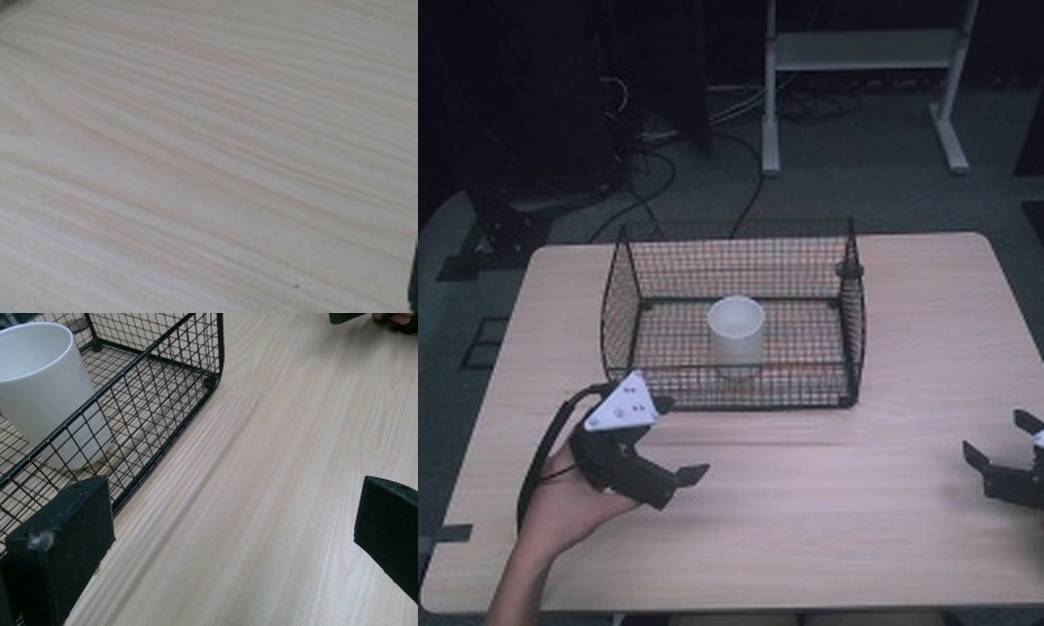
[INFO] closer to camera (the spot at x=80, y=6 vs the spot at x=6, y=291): The spot at x=6, y=291
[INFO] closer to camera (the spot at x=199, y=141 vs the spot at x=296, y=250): The spot at x=296, y=250
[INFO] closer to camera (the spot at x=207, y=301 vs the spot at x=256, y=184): The spot at x=207, y=301
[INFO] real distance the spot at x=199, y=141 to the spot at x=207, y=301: 3 in
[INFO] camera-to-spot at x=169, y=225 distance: 7 in
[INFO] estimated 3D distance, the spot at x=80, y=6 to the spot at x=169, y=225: 6 in
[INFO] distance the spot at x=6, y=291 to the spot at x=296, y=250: 3 in
